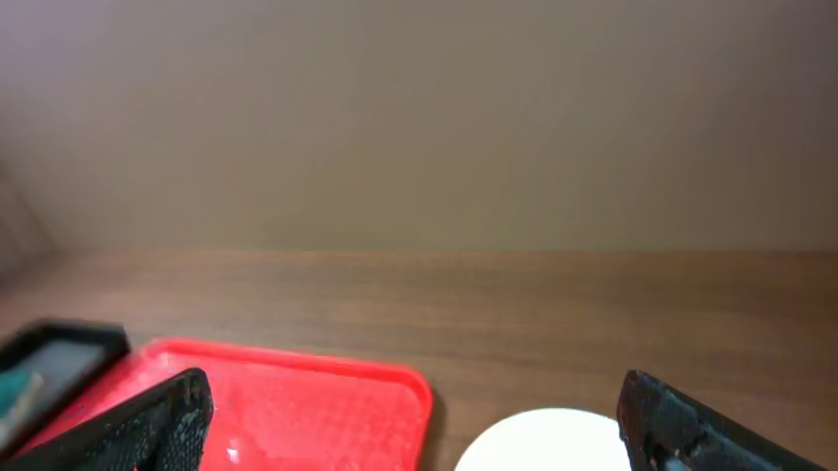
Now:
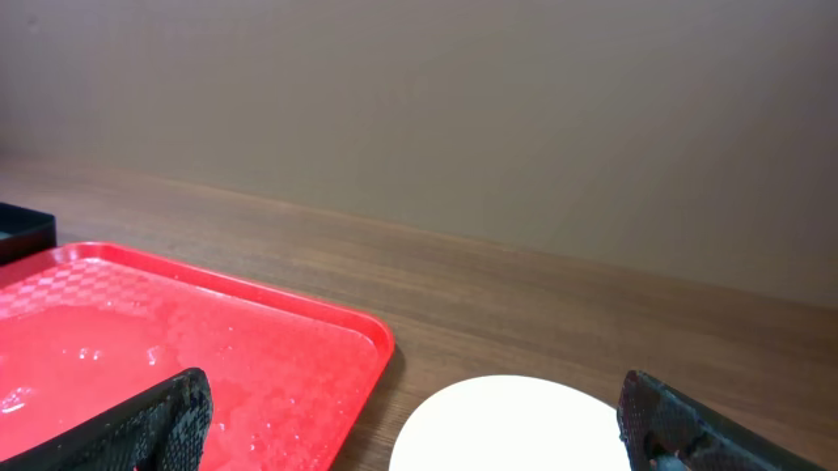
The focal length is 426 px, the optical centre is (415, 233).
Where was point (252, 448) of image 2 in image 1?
out of view
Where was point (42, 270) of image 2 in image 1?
[126, 376]
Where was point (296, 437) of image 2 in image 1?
out of view
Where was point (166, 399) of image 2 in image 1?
on the gripper
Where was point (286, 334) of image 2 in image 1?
[338, 399]
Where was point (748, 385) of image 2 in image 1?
[765, 365]
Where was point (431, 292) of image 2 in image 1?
[458, 324]
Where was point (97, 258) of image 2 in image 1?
[165, 354]
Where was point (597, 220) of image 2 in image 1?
[603, 214]
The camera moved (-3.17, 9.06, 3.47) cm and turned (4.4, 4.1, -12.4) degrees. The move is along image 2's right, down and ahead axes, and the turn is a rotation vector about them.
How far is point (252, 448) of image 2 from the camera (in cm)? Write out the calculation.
Same point in image 1: out of view, so can't triangulate
Depth ~ 28.1 cm
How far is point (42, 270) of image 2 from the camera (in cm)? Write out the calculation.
Same point in image 1: (126, 376)
Lens distortion: small
With the camera's turn undone = (126, 376) rotated by (-4.4, -4.1, 12.4) degrees = (41, 347)
Shift in y = 347 - 270 = 77 px
Pixels from centre = 347 - 233 = 114 px
Depth = (focal length * move down - pixels from centre * move ahead) / shift = (426 * 9.06 - 114 * 3.47) / 77 = (3859.56 - 395.58) / 77 = 3463.98 / 77 = 45.0 cm
